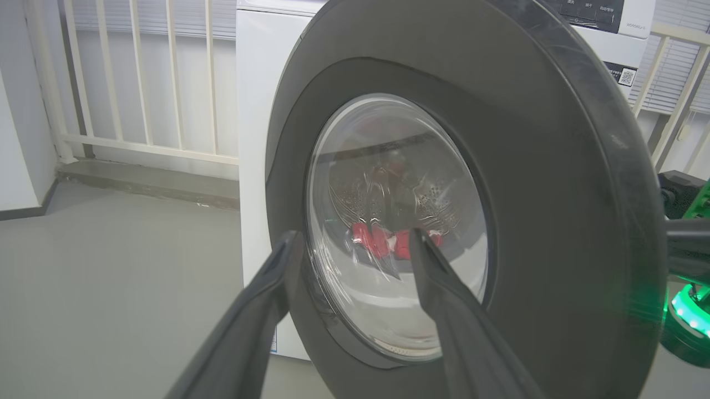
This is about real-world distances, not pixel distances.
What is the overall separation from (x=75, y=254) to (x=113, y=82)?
0.736 meters

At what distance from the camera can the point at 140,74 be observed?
3.595 feet

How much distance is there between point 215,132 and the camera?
3.938 ft

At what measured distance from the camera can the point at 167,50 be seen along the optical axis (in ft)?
3.526

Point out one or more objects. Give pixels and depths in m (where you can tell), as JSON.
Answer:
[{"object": "clothes", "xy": [371, 239]}, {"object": "door", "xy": [554, 167]}, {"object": "washer", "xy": [255, 111], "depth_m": 0.445}, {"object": "white railing", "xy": [139, 83], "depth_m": 1.124}]

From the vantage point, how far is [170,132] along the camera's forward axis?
122.5 cm

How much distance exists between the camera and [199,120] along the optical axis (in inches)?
46.92

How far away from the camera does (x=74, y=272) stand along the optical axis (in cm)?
83.4

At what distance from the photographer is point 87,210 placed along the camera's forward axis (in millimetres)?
1200

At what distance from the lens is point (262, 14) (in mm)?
402

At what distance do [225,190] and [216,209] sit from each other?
4.57 inches

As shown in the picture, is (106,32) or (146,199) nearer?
(106,32)

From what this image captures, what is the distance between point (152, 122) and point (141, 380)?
108.9cm

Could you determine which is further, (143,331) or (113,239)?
(113,239)

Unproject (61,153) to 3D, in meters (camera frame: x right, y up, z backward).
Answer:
(-1.466, 0.198, -1.268)

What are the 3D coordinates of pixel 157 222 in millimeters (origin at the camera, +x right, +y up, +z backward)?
(-877, -133, -1178)

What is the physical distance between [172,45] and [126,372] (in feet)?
3.690

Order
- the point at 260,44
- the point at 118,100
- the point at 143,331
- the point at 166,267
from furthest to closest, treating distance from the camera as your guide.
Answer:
the point at 118,100, the point at 166,267, the point at 143,331, the point at 260,44
